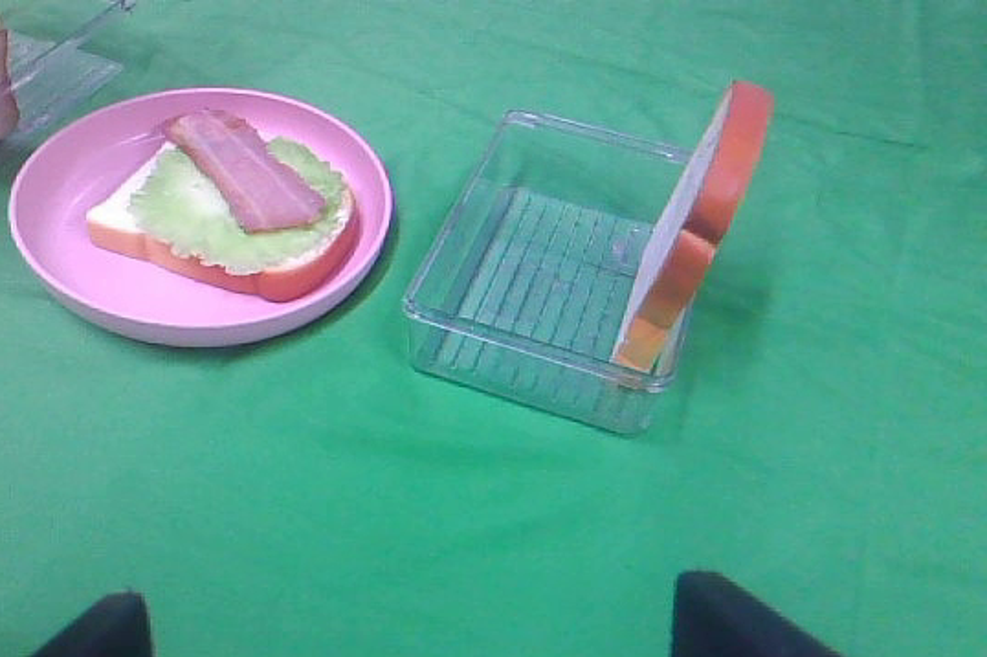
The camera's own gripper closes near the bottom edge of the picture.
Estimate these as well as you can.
In the left-right direction, the plate at (133, 298) is displaced from the claw by 5.3 inches left.
Measured along the approach axis, the fingertips are short of the plate at (133, 298) by 14.9 inches.
